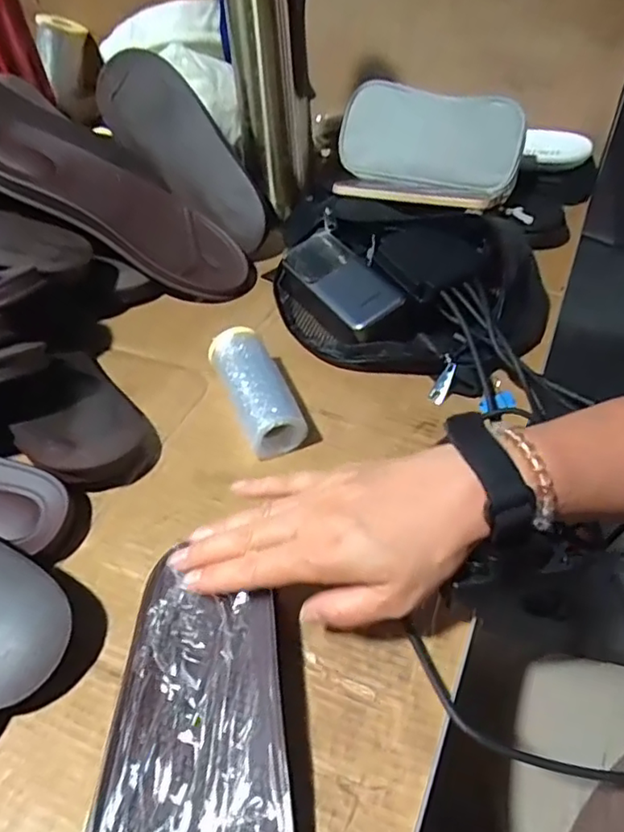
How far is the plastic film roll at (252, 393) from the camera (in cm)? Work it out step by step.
Edges: (226, 329), (288, 453)
Real size ≈ 10.9 cm
Size in the image = sqrt((288 - 226)^2 + (453 - 329)^2) = 139 px
Focal length ≈ 600 px
Depth = focal length * real size / size in the image = 600 * 10.9 / 139 = 47.1 cm
